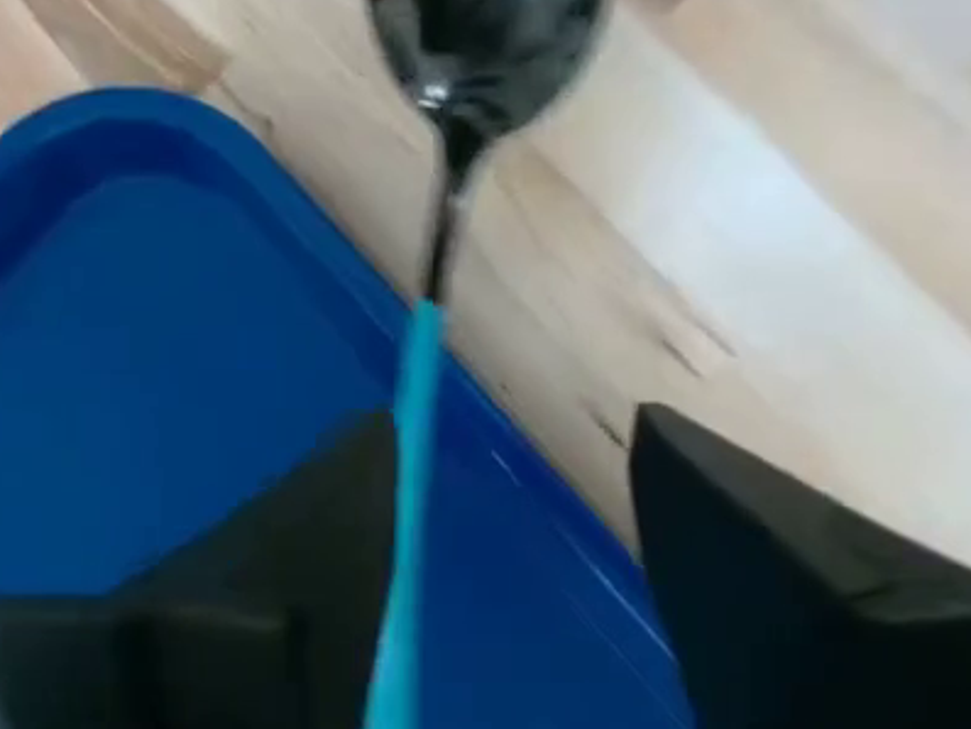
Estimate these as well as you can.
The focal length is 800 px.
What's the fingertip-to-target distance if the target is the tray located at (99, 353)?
18.6 cm
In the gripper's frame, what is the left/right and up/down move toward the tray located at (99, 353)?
left: 12.1 cm and down: 4.6 cm
